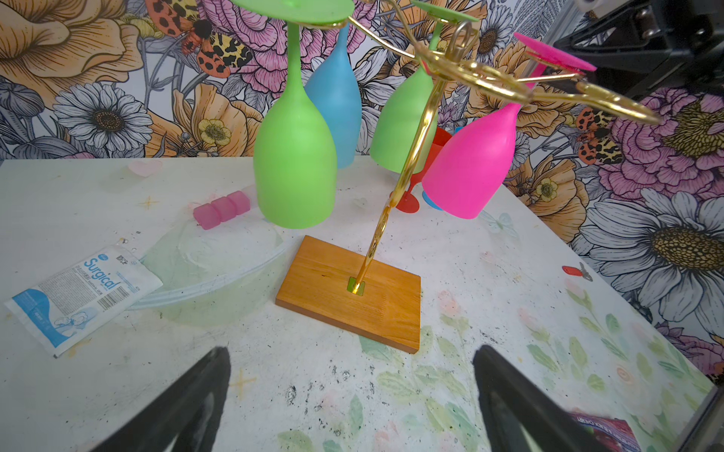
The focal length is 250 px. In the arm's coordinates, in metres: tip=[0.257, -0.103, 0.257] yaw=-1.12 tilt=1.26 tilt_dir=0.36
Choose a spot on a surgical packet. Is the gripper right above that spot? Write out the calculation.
Surgical packet: pixel (82, 290)
Spot straight below the gripper: (294, 443)
Offset right in the picture ≈ -0.281 m
Offset up in the picture ≈ 0.134 m
Picture right, in the arm's axes = (cos(yaw), sin(yaw)) = (cos(-1.12), sin(-1.12)) = (0.436, -0.900)
Picture up, in the arm's axes = (-sin(yaw), cos(yaw)) = (0.900, 0.436)
Move = offset right * picture right + offset up * picture up = -0.281 * (0.436, -0.900) + 0.134 * (0.900, 0.436) = (-0.002, 0.311) m
Target = tip + move = (0.257, -0.103) + (-0.002, 0.311) = (0.255, 0.208) m
Distance to move = sqrt((-0.002)^2 + 0.311^2) = 0.311 m
Lined up (within 0.02 m)? 0.311 >= 0.02, so no
